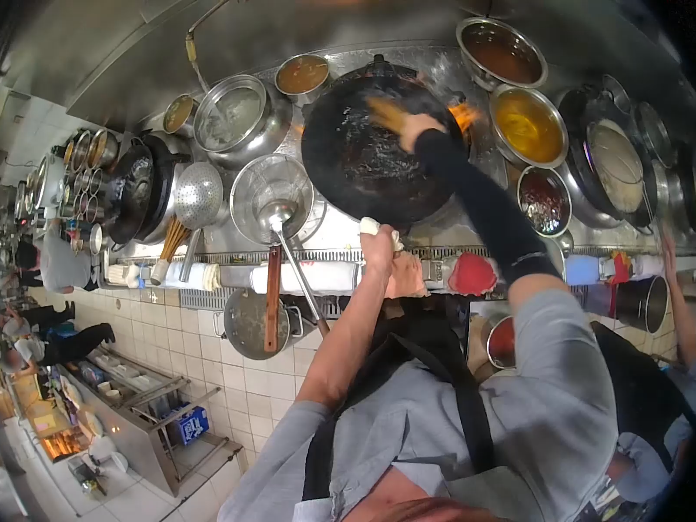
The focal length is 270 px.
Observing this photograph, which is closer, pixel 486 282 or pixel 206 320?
pixel 486 282

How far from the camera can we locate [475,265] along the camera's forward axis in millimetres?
720

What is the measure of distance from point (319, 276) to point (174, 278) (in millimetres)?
564

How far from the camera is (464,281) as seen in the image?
71.5 cm

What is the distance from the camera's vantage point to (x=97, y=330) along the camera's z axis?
6.368 feet

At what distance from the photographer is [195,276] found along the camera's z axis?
2.663ft

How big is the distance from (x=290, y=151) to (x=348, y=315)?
0.644 metres

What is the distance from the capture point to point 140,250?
1.038 metres

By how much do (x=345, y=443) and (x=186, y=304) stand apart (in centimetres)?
193.4

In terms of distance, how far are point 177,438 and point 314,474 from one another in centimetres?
185.2

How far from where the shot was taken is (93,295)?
196.4cm

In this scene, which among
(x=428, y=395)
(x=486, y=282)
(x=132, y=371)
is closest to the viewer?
(x=428, y=395)

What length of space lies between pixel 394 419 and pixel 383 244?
368 mm

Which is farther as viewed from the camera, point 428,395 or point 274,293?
point 274,293

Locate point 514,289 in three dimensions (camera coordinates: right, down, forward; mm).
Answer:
(220, 37, 303)

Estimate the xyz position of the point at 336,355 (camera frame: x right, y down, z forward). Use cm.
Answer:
(-1.8, 16.3, 44.0)

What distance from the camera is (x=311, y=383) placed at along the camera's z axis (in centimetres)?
41.1

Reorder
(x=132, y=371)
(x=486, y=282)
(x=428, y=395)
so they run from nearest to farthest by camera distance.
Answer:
(x=428, y=395)
(x=486, y=282)
(x=132, y=371)

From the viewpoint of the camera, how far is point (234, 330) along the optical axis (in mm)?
1051

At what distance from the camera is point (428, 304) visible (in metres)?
1.405

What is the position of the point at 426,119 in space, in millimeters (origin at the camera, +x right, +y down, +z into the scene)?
(171, -292, 487)

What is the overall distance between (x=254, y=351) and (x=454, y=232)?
89.6 cm
